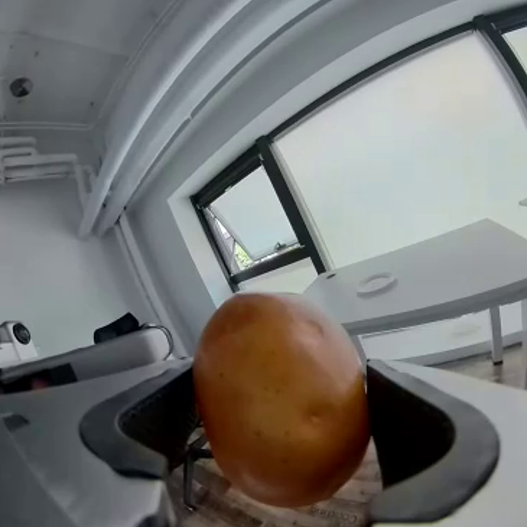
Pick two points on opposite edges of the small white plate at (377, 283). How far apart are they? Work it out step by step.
True size ~ 14.2 cm
Edge pixels: (357, 290), (395, 277)
Size in the image = sqrt((395 - 357)**2 + (290 - 277)**2) = 40 px
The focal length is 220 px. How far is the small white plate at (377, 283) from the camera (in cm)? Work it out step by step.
Distance from the camera = focal length * true size / size in the image = 220 * 14.2 / 40 = 78.1 cm
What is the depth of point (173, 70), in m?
0.798
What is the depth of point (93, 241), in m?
2.050
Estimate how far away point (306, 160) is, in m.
1.481
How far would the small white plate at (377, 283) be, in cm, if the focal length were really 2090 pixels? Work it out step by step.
Distance from the camera = focal length * true size / size in the image = 2090 * 14.2 / 40 = 742.0 cm
